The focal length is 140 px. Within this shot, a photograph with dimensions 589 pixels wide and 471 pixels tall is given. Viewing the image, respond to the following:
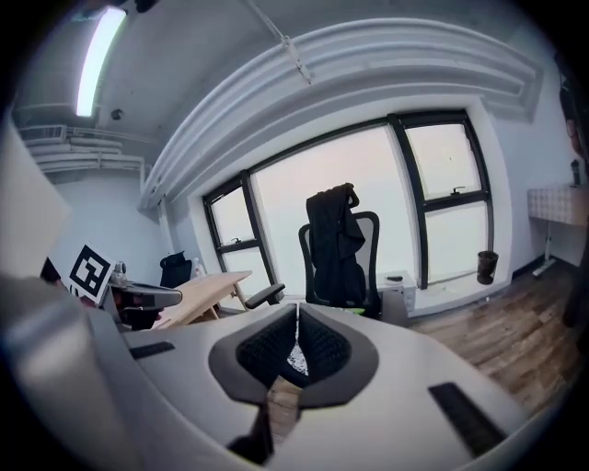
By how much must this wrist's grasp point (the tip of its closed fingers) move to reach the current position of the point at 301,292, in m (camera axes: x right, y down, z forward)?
(0.048, 0.639, 1.546)

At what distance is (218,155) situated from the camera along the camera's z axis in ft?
4.05

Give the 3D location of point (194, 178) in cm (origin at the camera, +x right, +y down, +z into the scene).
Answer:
(-129.8, -74.3, 143.7)

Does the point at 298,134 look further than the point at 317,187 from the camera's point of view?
No

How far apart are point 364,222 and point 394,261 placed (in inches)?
31.20

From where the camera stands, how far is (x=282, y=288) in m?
0.72

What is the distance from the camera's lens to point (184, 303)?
65.2 centimetres

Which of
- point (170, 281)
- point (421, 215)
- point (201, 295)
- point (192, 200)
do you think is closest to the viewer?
point (201, 295)

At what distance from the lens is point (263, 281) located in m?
1.80

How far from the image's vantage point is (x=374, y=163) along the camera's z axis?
1080 millimetres

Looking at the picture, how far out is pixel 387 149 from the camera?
100.7 cm

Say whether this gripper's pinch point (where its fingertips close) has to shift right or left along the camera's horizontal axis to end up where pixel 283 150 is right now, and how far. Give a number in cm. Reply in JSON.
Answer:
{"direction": "left", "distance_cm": 13.8}

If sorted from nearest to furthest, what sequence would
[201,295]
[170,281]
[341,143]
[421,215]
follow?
[201,295], [421,215], [341,143], [170,281]

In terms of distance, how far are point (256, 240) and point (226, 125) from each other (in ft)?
4.06

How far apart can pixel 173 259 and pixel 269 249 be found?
1306 millimetres

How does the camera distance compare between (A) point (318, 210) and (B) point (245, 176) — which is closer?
(A) point (318, 210)

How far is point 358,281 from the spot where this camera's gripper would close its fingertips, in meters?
0.69

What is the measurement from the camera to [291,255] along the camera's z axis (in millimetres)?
1584

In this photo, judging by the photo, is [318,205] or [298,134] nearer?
[318,205]

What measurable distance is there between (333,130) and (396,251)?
127.9cm

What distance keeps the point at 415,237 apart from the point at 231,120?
1914 mm

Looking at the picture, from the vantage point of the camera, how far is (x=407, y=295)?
0.90 m

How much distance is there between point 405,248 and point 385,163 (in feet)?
2.66

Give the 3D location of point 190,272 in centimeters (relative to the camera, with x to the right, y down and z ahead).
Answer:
(-137.3, 45.4, 148.5)

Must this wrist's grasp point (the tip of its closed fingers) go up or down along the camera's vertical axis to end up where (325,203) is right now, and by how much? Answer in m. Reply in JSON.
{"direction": "up", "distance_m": 0.267}

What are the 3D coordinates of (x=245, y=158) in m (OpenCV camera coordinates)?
(-0.529, -0.787, 1.240)

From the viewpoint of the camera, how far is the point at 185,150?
1031 millimetres
